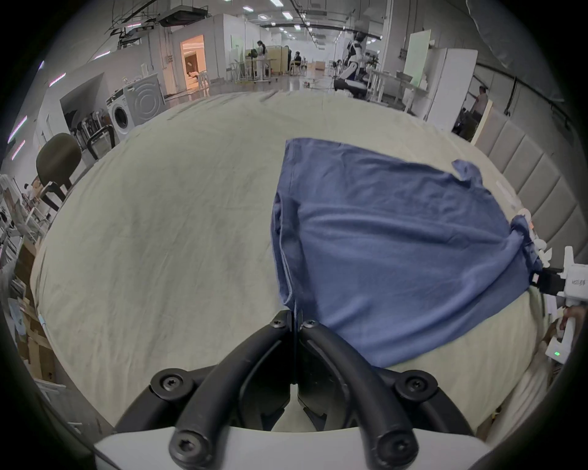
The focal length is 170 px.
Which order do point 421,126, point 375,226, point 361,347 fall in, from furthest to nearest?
1. point 421,126
2. point 375,226
3. point 361,347

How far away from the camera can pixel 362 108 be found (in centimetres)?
53.9

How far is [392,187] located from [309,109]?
400 mm

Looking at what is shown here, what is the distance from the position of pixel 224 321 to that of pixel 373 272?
0.145m

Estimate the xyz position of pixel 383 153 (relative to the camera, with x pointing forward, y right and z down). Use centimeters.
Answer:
(30.8, 18.6, -17.1)

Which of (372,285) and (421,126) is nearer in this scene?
(372,285)

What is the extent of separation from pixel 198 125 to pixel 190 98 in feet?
16.491

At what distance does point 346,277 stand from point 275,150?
0.791 ft

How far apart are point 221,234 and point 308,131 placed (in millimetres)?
296

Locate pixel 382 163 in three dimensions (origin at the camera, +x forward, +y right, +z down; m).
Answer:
(0.271, 0.158, -0.129)

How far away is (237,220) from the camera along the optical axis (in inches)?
7.55

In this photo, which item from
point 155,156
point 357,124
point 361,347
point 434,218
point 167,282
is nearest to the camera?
point 361,347

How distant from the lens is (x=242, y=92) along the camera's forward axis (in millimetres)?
663

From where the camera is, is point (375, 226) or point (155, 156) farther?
point (155, 156)

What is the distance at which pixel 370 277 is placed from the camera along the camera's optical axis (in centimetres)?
15.3

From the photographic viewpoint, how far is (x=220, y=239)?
0.581ft

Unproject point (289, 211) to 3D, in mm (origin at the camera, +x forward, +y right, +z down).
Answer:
(191, -5, -27)

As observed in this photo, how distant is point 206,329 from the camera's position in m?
0.126

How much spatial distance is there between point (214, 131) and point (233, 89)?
4713 millimetres

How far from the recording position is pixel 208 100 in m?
0.601

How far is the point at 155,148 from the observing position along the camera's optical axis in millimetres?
319

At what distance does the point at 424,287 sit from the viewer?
0.474ft

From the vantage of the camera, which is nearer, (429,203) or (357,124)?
(429,203)
